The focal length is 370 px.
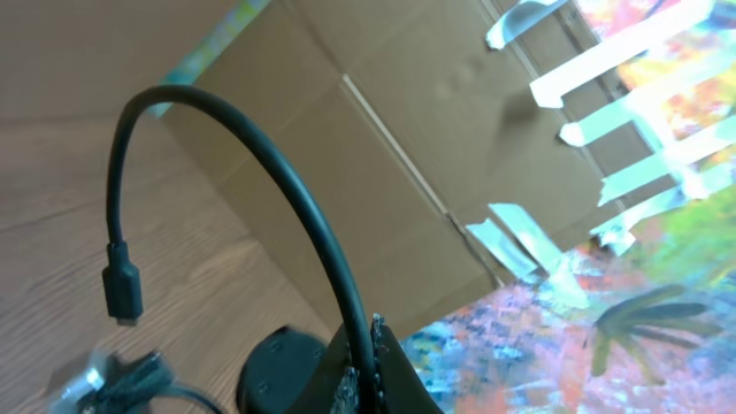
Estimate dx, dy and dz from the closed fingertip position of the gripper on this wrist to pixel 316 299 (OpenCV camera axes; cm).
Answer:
(-13.7, 20.8, 88.8)

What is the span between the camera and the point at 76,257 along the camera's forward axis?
0.575 m

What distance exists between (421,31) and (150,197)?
2.099 feet

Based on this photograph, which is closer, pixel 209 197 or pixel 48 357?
pixel 48 357

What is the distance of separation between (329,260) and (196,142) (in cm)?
94.4

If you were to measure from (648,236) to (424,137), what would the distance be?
20.14 inches

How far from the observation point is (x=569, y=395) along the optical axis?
0.944 m

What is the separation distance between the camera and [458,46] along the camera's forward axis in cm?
73.6

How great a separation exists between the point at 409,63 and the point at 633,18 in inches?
15.94

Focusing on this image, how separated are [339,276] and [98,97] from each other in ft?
2.778

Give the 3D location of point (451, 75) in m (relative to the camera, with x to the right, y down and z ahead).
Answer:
(0.166, -0.267, 0.754)

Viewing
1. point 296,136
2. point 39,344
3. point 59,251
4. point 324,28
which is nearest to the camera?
point 39,344

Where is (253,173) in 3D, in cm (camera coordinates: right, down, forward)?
(-28.0, -8.3, 90.6)

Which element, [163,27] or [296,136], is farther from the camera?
[296,136]

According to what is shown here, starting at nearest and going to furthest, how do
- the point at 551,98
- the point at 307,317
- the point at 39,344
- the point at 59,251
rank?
1. the point at 39,344
2. the point at 59,251
3. the point at 551,98
4. the point at 307,317

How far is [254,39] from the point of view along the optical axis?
0.813 metres

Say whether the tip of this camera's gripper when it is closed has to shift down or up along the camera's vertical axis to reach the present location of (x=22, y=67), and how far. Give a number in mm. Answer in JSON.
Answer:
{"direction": "up", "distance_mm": 236}

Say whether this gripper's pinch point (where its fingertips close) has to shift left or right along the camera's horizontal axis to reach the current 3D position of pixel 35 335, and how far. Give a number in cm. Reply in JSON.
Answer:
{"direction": "left", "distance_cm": 43.4}

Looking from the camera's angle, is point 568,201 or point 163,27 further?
point 568,201

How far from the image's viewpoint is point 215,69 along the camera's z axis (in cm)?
85.0

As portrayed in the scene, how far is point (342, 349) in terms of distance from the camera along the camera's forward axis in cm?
7.6

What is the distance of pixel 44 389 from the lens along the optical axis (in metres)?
0.459

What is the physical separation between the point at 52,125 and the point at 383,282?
73.7 cm

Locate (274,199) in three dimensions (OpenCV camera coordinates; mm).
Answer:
(-233, -19, 917)

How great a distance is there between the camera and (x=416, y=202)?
0.847 metres

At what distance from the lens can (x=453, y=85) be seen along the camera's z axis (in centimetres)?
75.8

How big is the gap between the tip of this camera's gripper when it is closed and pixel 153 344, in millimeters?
637
